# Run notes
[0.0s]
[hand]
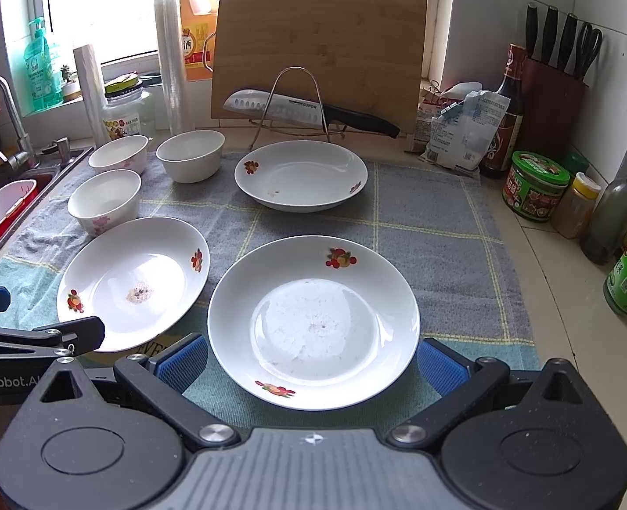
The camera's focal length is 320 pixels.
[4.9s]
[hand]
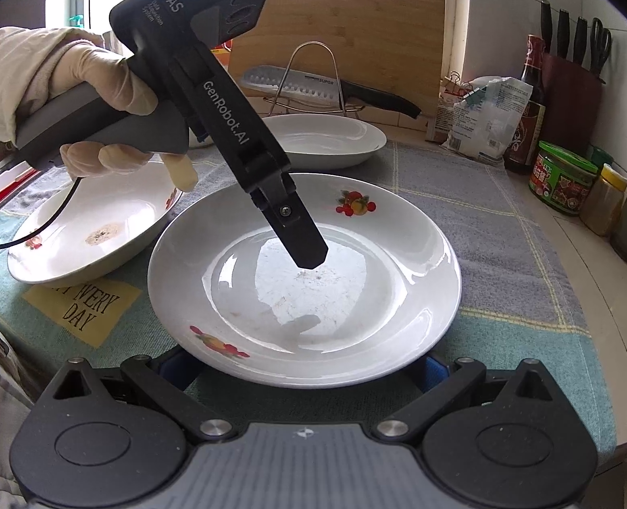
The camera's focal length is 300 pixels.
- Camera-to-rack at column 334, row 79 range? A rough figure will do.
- 402 mm
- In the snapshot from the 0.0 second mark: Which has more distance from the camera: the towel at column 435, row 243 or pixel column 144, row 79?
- pixel column 144, row 79
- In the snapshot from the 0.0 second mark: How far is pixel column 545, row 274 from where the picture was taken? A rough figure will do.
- 345 mm
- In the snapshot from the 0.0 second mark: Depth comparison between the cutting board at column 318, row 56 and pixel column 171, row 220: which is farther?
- the cutting board at column 318, row 56
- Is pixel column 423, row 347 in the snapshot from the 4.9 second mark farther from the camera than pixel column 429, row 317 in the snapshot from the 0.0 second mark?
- no
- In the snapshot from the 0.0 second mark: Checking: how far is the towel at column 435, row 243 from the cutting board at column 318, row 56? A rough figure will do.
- 346 mm
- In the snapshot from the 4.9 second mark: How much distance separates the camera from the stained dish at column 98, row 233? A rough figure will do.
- 217 mm
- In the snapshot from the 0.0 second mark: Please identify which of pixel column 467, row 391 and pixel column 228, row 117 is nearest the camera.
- pixel column 467, row 391
